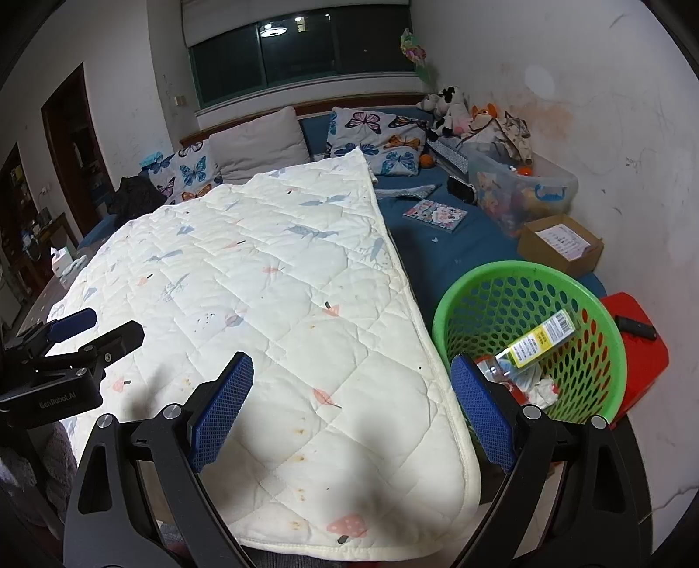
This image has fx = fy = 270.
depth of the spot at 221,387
About 83mm.
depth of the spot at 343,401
About 197mm.
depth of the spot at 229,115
About 1892mm.
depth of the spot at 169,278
About 356mm.
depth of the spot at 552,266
About 626mm.
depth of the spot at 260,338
About 252mm.
